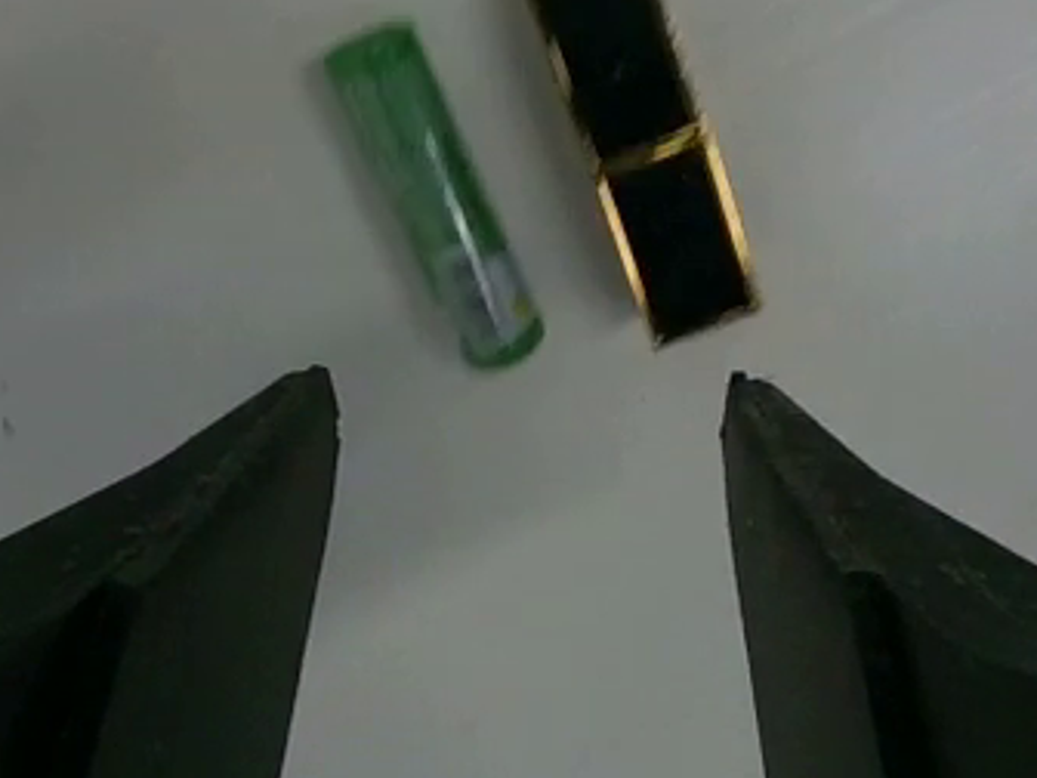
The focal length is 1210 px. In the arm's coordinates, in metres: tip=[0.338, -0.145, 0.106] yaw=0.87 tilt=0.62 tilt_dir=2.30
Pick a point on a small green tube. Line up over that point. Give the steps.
Small green tube: pixel (381, 75)
Where the gripper would land: (500, 230)
Offset right in the image ≈ -0.021 m
Offset up in the image ≈ 0.029 m
Image right, in the arm's axes = (cos(yaw), sin(yaw)) = (cos(0.87), sin(0.87)) = (0.645, 0.764)
Image up, in the arm's axes = (-sin(yaw), cos(yaw)) = (-0.764, 0.645)
Move = offset right · image right + offset up · image up = -0.021 · (0.645, 0.764) + 0.029 · (-0.764, 0.645) = (-0.036, 0.003) m
Goal = tip + move = (0.338, -0.145) + (-0.036, 0.003) = (0.302, -0.142) m
Distance to move = √((-0.036)² + 0.003²) = 0.036 m
Lined up before the move (within 0.02 m)? 0.036 ≥ 0.02, so no
